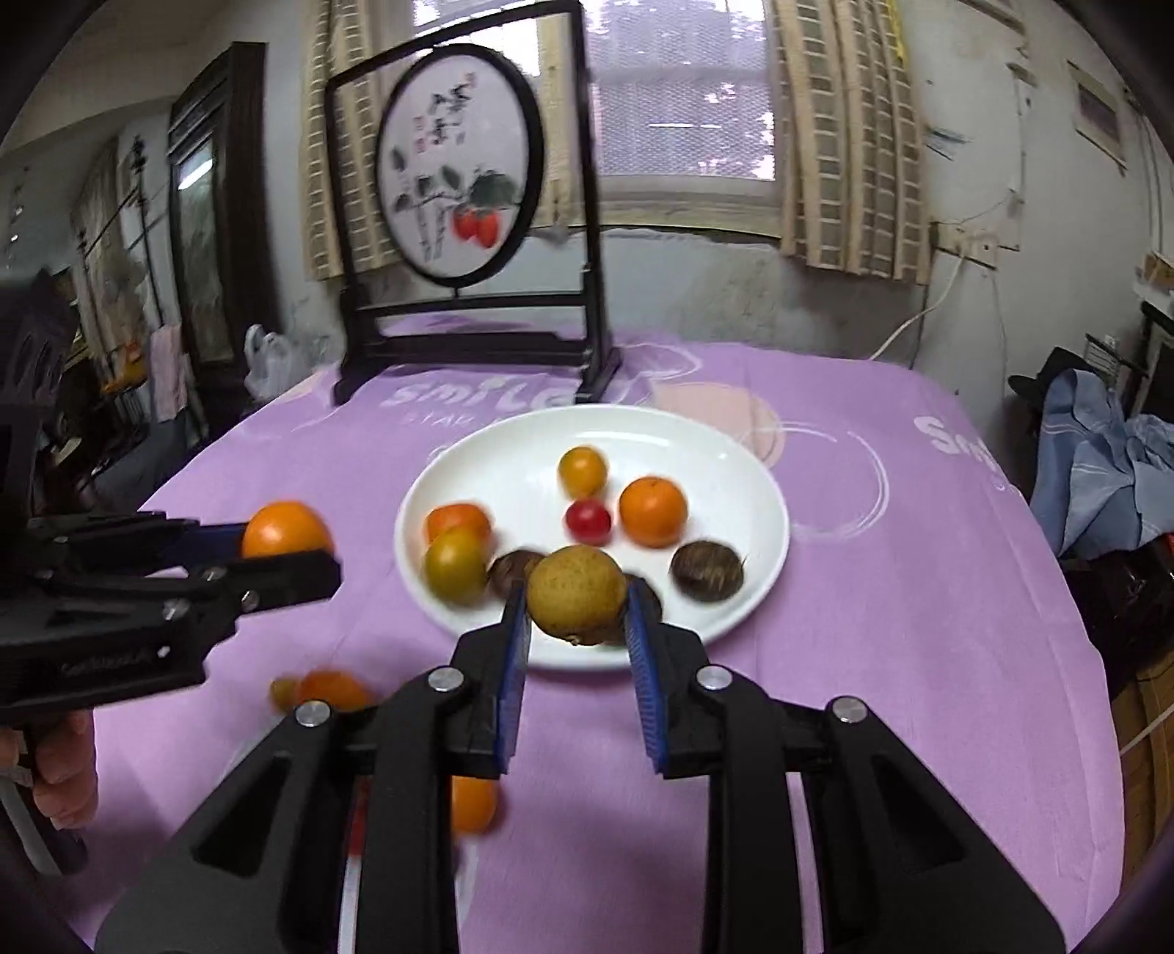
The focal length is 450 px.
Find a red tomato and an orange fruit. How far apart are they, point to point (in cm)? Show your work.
Red tomato: pixel (588, 521), depth ≈ 28.1 cm
Orange fruit: pixel (654, 511), depth ≈ 27.2 cm
Offset across the image ≈ 4.0 cm
Depth offset = 28.1 - 27.2 = 0.9 cm
Distance = √(offset across the image² + depth offset²) = √(4.0² + 0.9²) = 4.1 cm
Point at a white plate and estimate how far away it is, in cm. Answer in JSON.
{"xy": [503, 468], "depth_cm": 36.1}
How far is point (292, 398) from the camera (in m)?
0.532
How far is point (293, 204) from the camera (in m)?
1.081
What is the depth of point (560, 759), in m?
0.182
